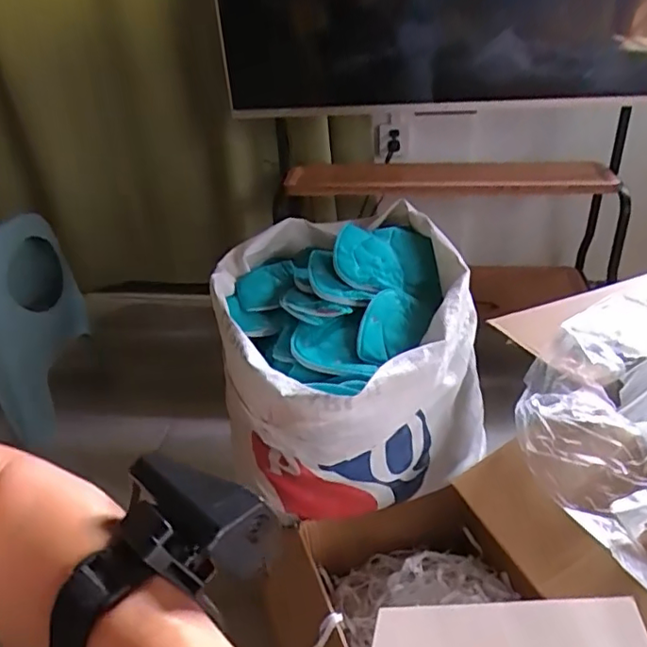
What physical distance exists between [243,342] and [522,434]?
0.34m

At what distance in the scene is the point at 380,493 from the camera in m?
0.74

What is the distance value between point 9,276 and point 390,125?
1.06m

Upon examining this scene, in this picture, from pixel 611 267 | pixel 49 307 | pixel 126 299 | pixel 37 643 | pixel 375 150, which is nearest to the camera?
pixel 37 643

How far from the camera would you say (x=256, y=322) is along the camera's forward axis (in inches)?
32.47

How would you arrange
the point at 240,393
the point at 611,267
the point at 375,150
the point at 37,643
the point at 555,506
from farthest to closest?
1. the point at 375,150
2. the point at 611,267
3. the point at 240,393
4. the point at 555,506
5. the point at 37,643

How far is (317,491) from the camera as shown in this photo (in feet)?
2.45

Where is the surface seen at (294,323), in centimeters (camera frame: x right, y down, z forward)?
(-3.9, 0.1, 79.2)

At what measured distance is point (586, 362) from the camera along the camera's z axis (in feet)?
2.37

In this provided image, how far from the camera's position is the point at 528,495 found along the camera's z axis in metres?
0.63

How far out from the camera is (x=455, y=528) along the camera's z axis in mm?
888

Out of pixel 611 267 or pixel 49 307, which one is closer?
pixel 49 307

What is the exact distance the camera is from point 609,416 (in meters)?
0.66

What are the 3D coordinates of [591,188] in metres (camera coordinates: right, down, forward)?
(0.666, -0.336, 1.433)

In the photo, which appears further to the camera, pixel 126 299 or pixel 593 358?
pixel 126 299

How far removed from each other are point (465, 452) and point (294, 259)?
39.8cm

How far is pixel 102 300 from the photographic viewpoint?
192.8 centimetres

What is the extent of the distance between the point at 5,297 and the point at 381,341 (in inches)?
37.61

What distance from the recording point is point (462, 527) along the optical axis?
891 millimetres

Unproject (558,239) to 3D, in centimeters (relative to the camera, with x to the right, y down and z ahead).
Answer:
(68.3, -24.5, 167.6)

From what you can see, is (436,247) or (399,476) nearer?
(399,476)

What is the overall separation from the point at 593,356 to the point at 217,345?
1153mm

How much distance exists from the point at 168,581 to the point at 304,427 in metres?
0.43
